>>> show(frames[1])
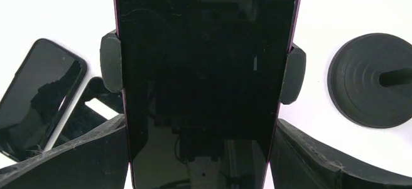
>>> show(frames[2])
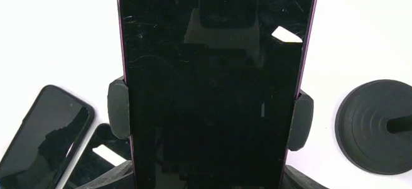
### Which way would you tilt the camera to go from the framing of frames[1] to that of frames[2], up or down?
Up

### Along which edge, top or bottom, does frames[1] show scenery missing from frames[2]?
Bottom

